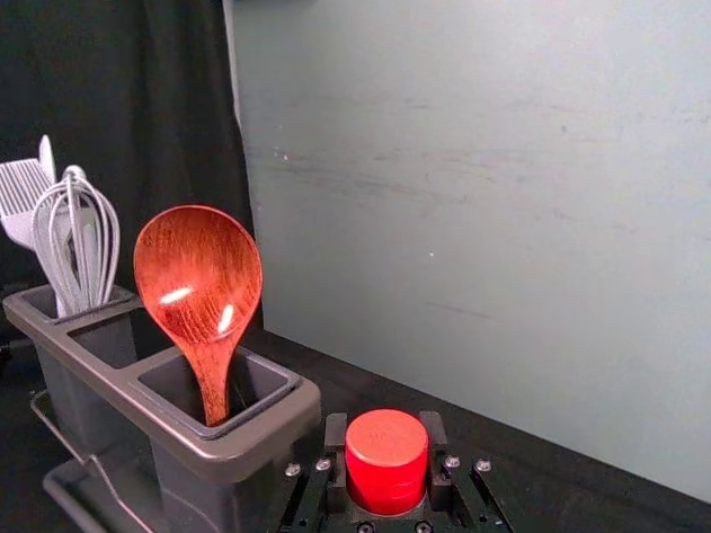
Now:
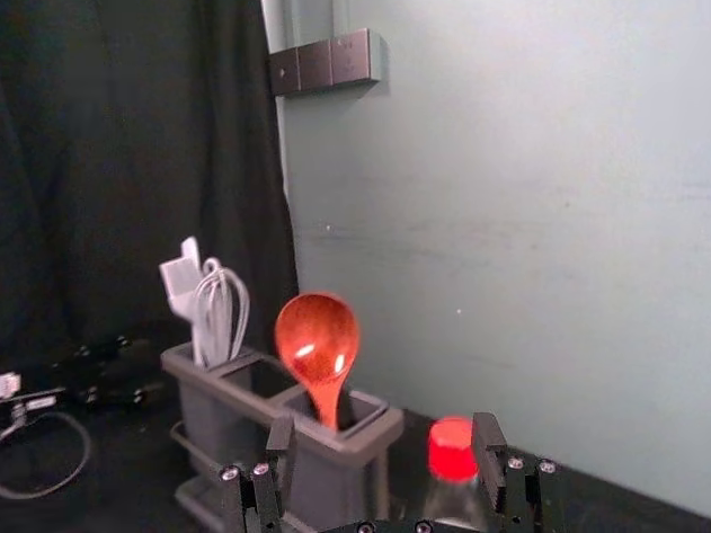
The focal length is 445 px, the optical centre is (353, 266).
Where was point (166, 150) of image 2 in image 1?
[83, 53]
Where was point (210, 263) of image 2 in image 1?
[70, 171]
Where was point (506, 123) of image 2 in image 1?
[496, 24]
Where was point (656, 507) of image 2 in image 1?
[655, 494]
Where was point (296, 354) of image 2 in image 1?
[166, 300]
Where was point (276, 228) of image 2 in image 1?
[226, 157]
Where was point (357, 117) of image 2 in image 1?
[318, 20]
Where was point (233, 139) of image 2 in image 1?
[170, 45]
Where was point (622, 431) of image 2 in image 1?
[604, 390]
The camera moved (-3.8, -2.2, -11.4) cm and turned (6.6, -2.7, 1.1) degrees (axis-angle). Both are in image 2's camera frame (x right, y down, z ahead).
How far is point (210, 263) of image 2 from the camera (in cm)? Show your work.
Match in image 1: (70, 171)
Lens distortion: small
With the camera's turn undone = (70, 171) rotated by (-6.6, 2.7, -1.1) degrees = (102, 230)
Disparity in x = 102 − 210 = -108 px
Pixels from centre = 102 − 353 = -251 px
Depth = (focal length × move right − pixels from centre × move ahead) / disparity = (445 × (-3.8) − (-251) × (-11.4)) / (-108) = (-1691 − 2861.4) / (-108) = -4552.4 / (-108) = 42.2 cm
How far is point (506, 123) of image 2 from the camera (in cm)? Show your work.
Match in image 1: (496, 24)
Lens distortion: small
With the camera's turn undone = (496, 24) rotated by (-6.6, 2.7, -1.1) degrees = (507, 81)
Disparity in y = 81 − 123 = -42 px
Pixels from centre = 81 − 266 = -185 px
Depth = (focal length × move down − pixels from centre × move ahead) / disparity = (445 × (-2.2) − (-185) × (-11.4)) / (-42) = (-979 − 2109) / (-42) = -3088 / (-42) = 73.5 cm
